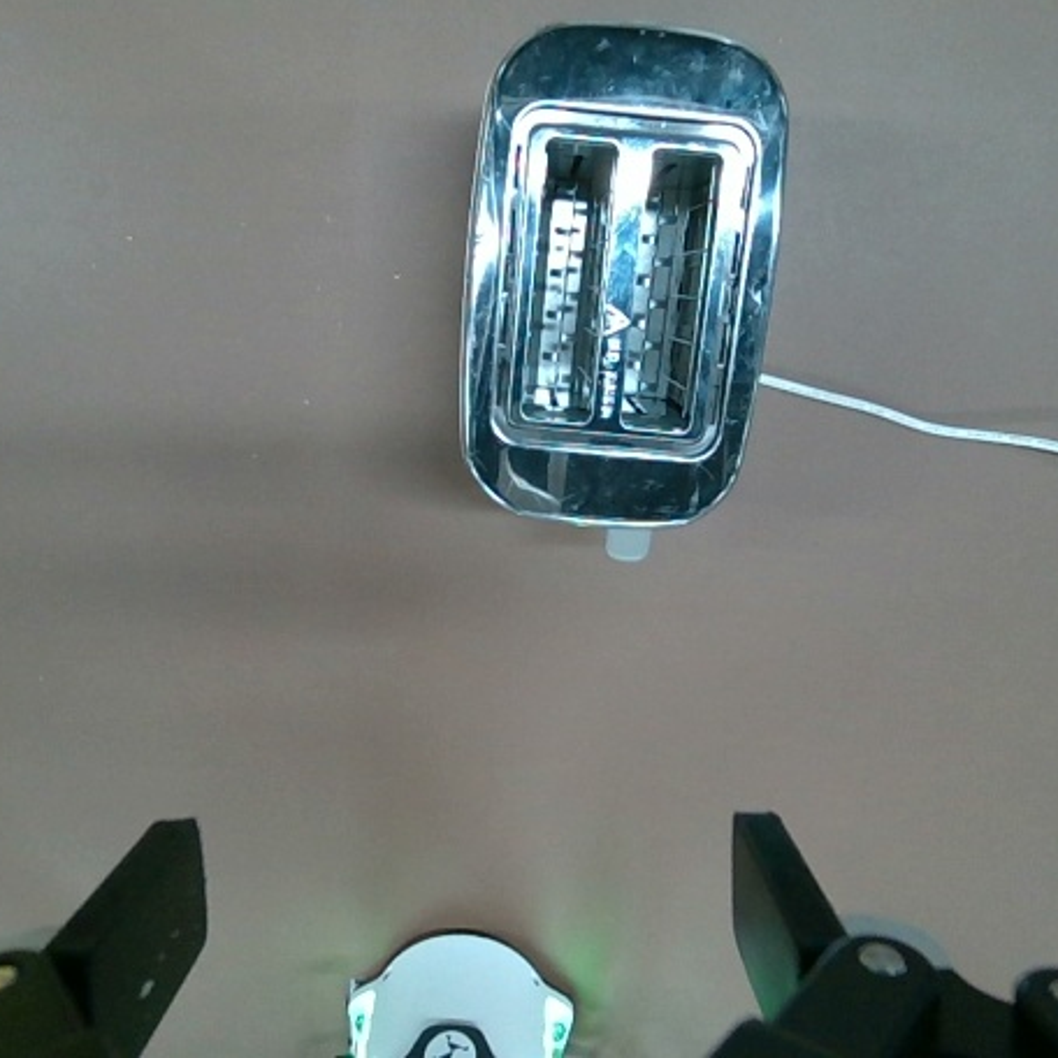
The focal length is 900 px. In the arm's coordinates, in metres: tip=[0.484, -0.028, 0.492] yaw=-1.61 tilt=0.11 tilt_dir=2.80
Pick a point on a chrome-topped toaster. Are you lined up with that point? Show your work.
Chrome-topped toaster: at (620, 316)
Going straight down, the gripper lands at: (519, 488)
Gap right in the picture ~ 0.053 m
Gap up in the picture ~ 0.088 m
Picture right, in the arm's axes = (cos(yaw), sin(yaw)) = (cos(-1.61), sin(-1.61)) = (-0.039, -0.999)
Picture up, in the arm's axes = (-sin(yaw), cos(yaw)) = (0.999, -0.039)
Move = gap right * picture right + gap up * picture up = 0.053 * (-0.039, -0.999) + 0.088 * (0.999, -0.039) = (0.086, -0.056) m
Goal = tip + move = (0.484, -0.028) + (0.086, -0.056) = (0.570, -0.084) m
Length of the move = sqrt(0.086**2 + (-0.056)**2) = 0.103 m
Lined up (within 0.02 m)? 0.103 >= 0.02, so no
